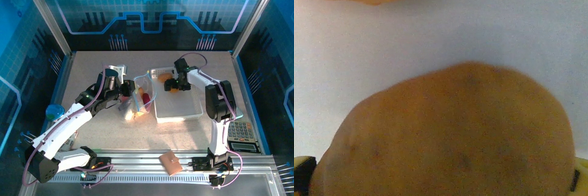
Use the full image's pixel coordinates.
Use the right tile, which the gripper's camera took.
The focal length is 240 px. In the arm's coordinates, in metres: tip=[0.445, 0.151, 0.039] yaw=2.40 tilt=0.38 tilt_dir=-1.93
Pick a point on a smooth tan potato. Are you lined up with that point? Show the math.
Smooth tan potato: pixel (445, 131)
Where the gripper would land: (432, 168)
Offset right in the picture ≈ 0.006 m
Offset up in the picture ≈ 0.019 m
Picture right, in the arm's axes = (cos(yaw), sin(yaw)) = (cos(2.40), sin(2.40)) = (-0.737, 0.675)
Picture up, in the arm's axes = (-sin(yaw), cos(yaw)) = (-0.675, -0.737)
Move = offset right × picture right + offset up × picture up = 0.006 × (-0.737, 0.675) + 0.019 × (-0.675, -0.737) = (-0.017, -0.010) m
Goal = tip + move = (0.445, 0.151) + (-0.017, -0.010) = (0.428, 0.141) m
Length of the move = √((-0.017)² + (-0.010)²) = 0.01972 m
Lined up (within 0.02 m)? 0.01972 < 0.02, so yes
